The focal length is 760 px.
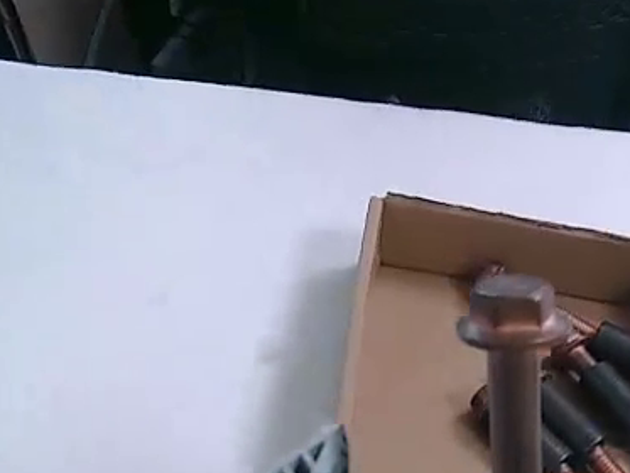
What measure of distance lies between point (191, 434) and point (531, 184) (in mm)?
229

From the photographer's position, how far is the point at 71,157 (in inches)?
16.85

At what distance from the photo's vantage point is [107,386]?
318 mm

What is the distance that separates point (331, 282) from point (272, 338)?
43 millimetres

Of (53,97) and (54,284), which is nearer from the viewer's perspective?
(54,284)

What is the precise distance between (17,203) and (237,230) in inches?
4.35

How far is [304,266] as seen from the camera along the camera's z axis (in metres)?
0.368

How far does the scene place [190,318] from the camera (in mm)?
345

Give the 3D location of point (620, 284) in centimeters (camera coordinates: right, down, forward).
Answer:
(14.9, 2.3, 36.1)

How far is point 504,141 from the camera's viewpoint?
17.42 inches

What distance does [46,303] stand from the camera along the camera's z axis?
1.155ft

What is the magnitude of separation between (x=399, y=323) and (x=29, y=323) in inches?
6.39

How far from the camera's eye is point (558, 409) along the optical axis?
30.3 cm

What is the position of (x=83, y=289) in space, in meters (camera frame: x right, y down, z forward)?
(-0.104, 0.025, 0.358)

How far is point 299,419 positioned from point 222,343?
2.05 inches

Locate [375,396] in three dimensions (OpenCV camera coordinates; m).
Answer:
(0.026, 0.068, 0.321)

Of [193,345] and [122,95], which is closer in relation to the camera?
[193,345]

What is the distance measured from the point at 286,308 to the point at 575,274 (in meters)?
0.142

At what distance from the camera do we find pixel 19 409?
31.0 centimetres

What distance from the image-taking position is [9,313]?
1.139 ft

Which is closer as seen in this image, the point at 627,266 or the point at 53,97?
the point at 627,266
